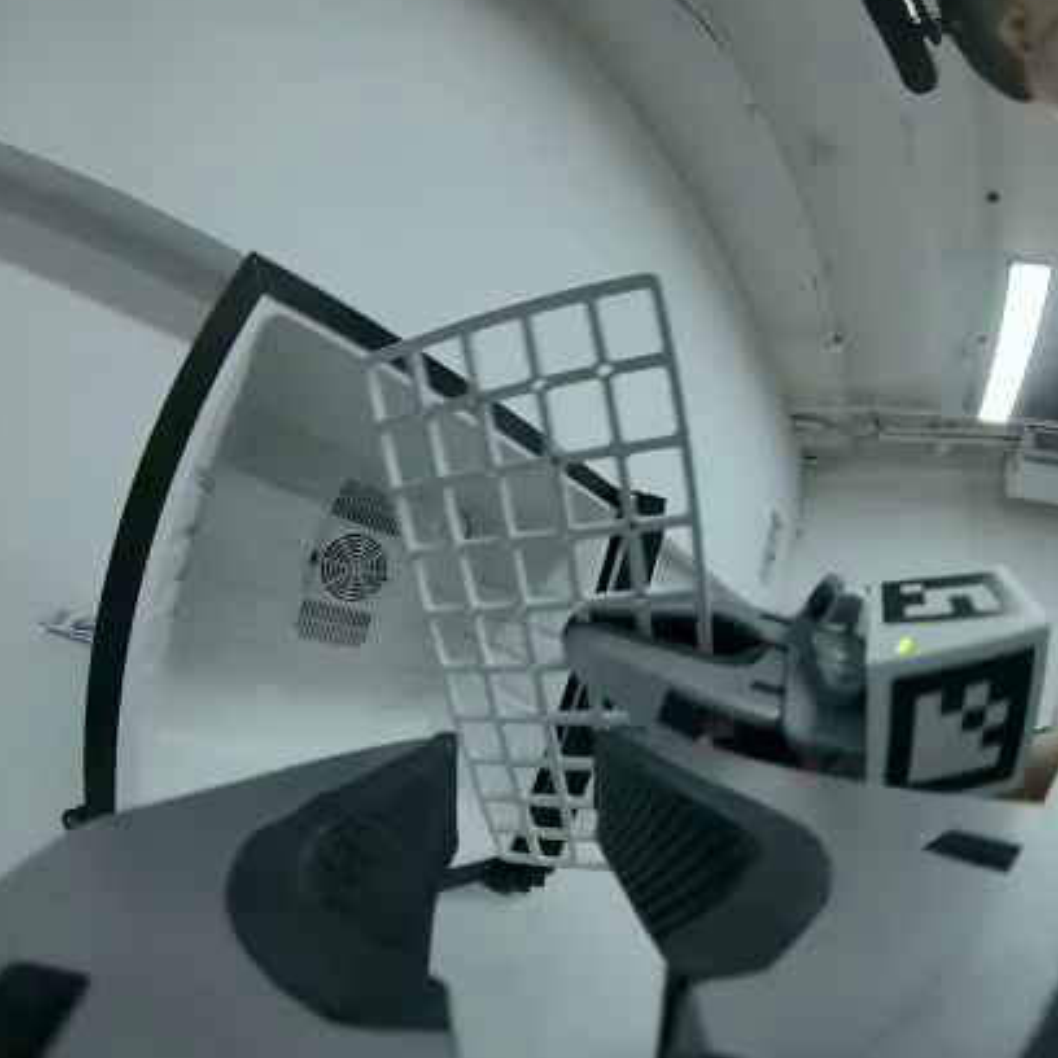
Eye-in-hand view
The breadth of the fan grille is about 8 cm.
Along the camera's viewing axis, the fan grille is 44 cm out.
